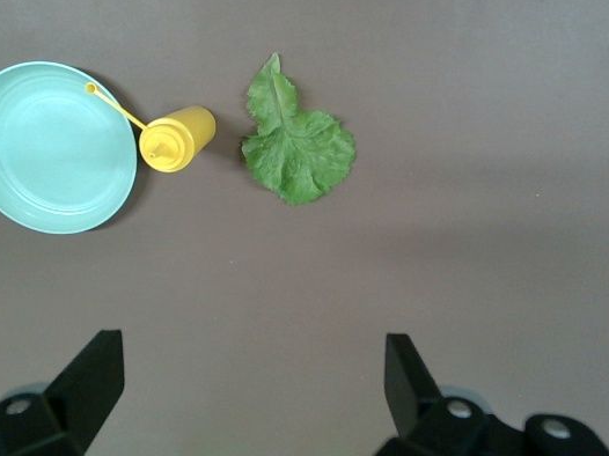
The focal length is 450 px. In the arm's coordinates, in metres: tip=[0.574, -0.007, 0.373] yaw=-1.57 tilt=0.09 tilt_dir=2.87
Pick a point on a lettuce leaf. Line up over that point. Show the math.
Lettuce leaf: at (299, 154)
Spot straight below the gripper: (282, 168)
Offset right in the picture ~ 0.019 m
Offset up in the picture ~ 0.015 m
Picture right, in the arm's axes = (cos(yaw), sin(yaw)) = (cos(-1.57), sin(-1.57)) = (0.001, -1.000)
Picture up, in the arm's axes = (-sin(yaw), cos(yaw)) = (1.000, 0.001)
Move = offset right * picture right + offset up * picture up = 0.019 * (0.001, -1.000) + 0.015 * (1.000, 0.001) = (0.015, -0.019) m
Goal = tip + move = (0.574, -0.007) + (0.015, -0.019) = (0.589, -0.026) m
Length of the move = sqrt(0.015**2 + (-0.019)**2) = 0.024 m
Lined up before moving (within 0.02 m)? 0.024 >= 0.02, so no
